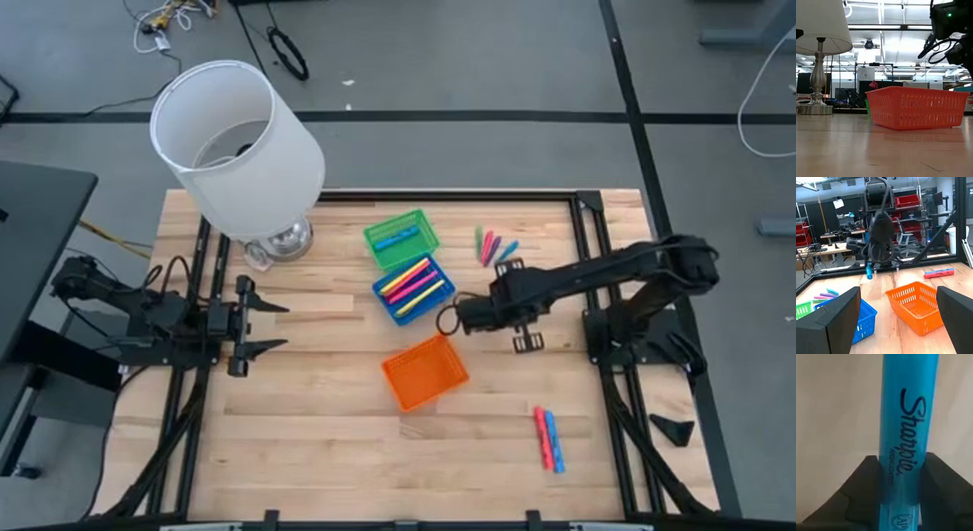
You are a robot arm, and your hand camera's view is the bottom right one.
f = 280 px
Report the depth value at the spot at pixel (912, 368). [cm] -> 7.7
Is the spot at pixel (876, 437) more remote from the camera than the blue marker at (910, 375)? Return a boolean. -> True
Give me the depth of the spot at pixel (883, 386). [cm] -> 8.3
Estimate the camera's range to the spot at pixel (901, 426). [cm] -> 8.5
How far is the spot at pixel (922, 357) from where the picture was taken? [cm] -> 7.5
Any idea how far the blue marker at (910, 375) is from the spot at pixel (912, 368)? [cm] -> 0.2
